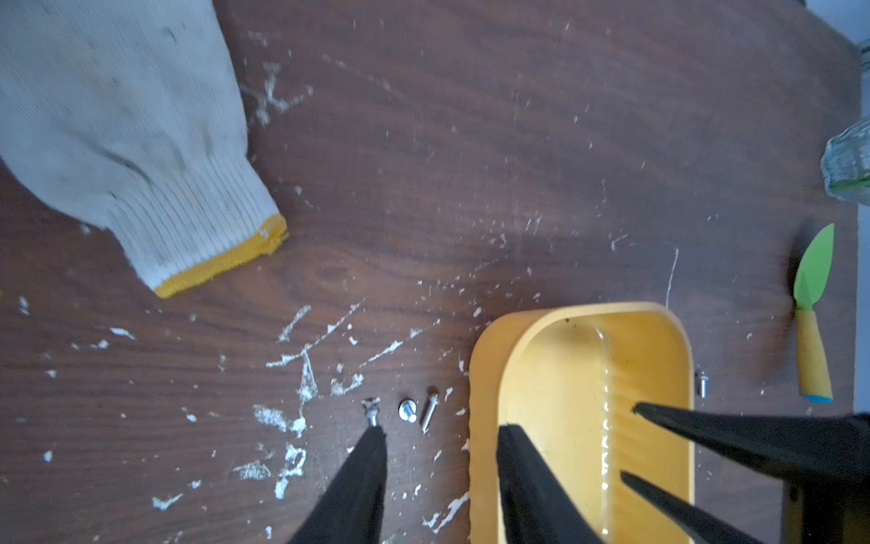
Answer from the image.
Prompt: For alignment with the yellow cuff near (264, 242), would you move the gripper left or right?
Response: Left

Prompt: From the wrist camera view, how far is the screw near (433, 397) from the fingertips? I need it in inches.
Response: Roughly 4.9 inches

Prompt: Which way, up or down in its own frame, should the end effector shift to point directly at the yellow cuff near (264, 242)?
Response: Up

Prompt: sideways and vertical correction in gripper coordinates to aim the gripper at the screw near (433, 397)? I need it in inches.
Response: 0.1 inches to the left, 3.3 inches down

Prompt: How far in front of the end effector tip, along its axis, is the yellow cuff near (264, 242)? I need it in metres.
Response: Roughly 0.099 metres

